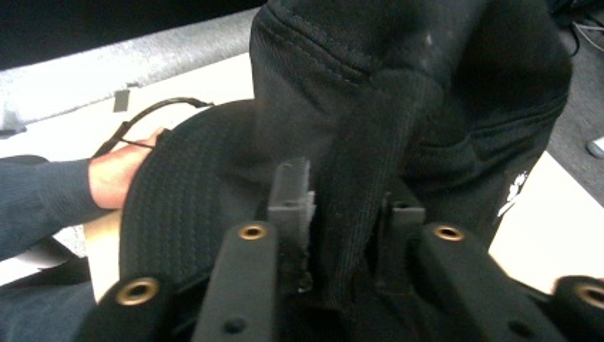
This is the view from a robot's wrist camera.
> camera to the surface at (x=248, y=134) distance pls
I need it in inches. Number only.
6.6
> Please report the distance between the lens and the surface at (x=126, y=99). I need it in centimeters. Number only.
47.9
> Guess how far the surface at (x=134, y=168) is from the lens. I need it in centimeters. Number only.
33.8
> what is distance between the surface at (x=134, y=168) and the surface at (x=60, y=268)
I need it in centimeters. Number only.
29.3
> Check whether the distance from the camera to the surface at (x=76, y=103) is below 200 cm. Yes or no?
yes
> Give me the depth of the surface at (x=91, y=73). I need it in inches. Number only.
46.9
